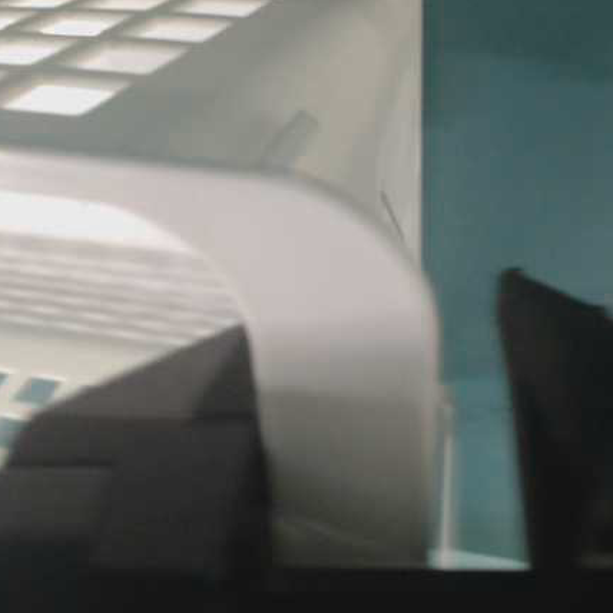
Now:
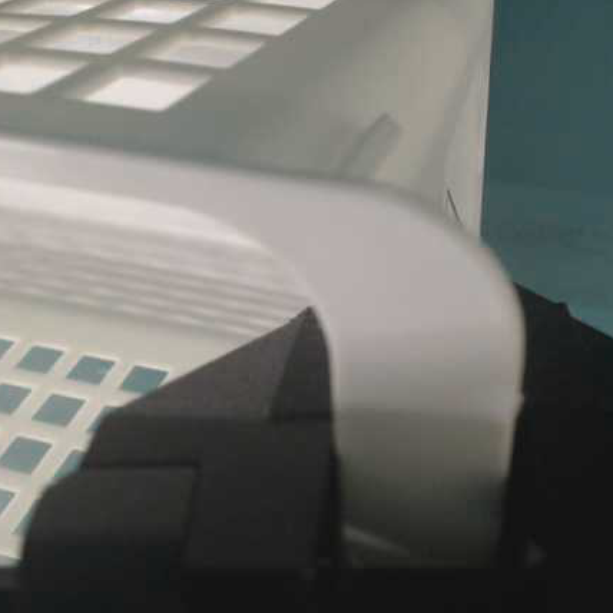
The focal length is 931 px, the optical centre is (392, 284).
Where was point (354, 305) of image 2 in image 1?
moved
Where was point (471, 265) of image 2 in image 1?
moved
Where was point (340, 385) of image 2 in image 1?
moved
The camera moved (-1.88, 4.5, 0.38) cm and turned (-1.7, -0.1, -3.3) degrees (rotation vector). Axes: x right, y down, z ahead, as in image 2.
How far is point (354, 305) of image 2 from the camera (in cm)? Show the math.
Same point in image 1: it moved, so can't triangulate
Estimated depth ≈ 8.8 cm
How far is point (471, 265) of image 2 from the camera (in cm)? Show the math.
Same point in image 1: it moved, so can't triangulate
Estimated depth ≈ 8.5 cm
